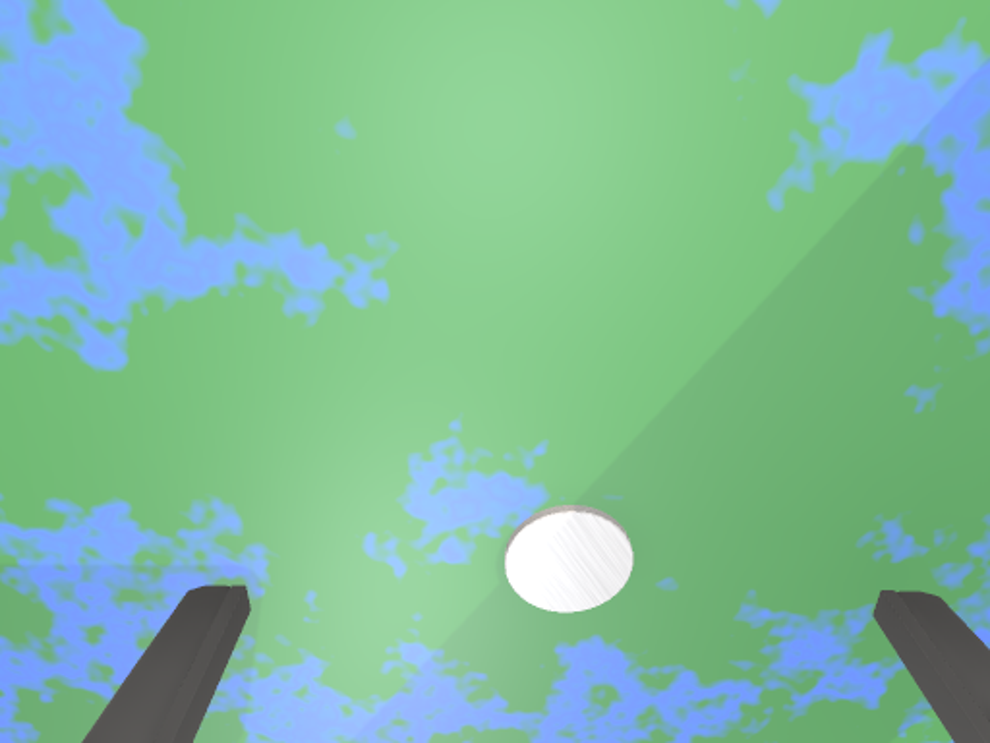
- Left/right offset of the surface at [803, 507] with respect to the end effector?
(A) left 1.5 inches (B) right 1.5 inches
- B
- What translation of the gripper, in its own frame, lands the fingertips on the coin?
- right 0.1 inches, up 0.2 inches and forward 0.1 inches
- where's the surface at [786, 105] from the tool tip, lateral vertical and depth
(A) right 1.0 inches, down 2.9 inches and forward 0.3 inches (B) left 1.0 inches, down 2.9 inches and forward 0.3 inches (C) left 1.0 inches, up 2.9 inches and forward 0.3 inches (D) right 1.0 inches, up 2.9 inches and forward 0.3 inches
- D
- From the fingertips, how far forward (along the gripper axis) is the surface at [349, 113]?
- 0.2 inches
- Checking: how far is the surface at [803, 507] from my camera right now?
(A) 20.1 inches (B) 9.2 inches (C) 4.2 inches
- C
